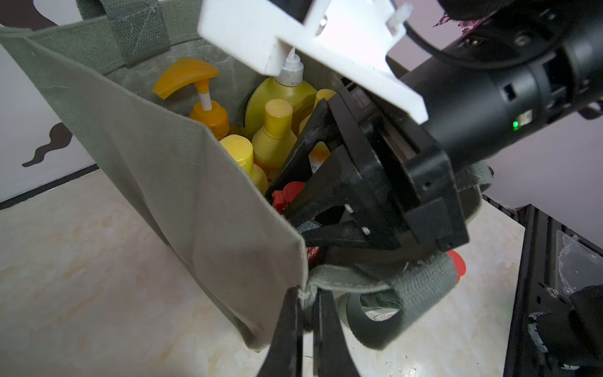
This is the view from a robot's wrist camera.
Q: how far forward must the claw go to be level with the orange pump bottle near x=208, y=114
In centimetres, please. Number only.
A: 14.6
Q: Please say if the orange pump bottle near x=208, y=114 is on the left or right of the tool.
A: left
